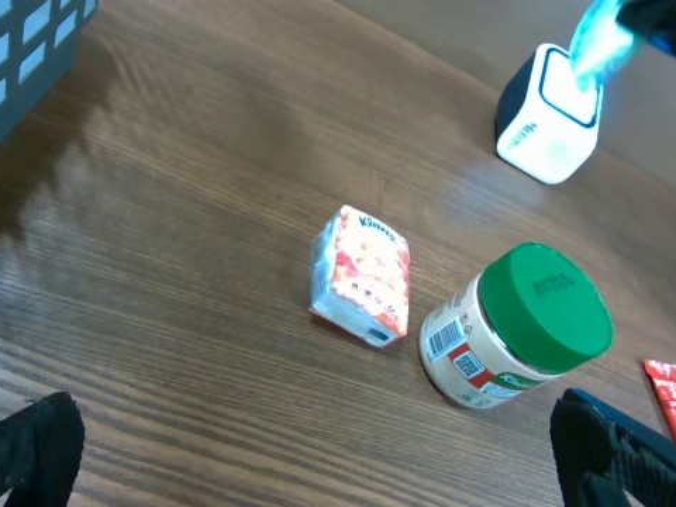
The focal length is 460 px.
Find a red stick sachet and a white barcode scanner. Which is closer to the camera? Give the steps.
Red stick sachet: pixel (664, 372), depth: about 36.7 cm
White barcode scanner: pixel (548, 111), depth: about 44.2 cm
Comparison: 36.7 < 44.2
Closer: red stick sachet
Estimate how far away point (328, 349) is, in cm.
25.6
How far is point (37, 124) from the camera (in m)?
0.262
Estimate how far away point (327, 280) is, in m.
0.250
